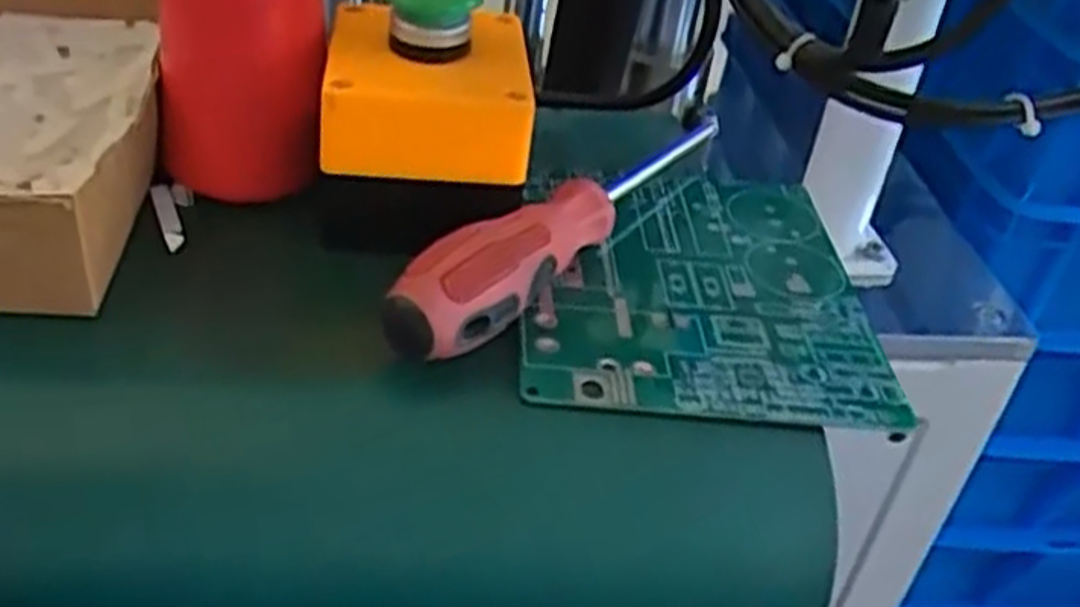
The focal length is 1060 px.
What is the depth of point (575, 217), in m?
0.370
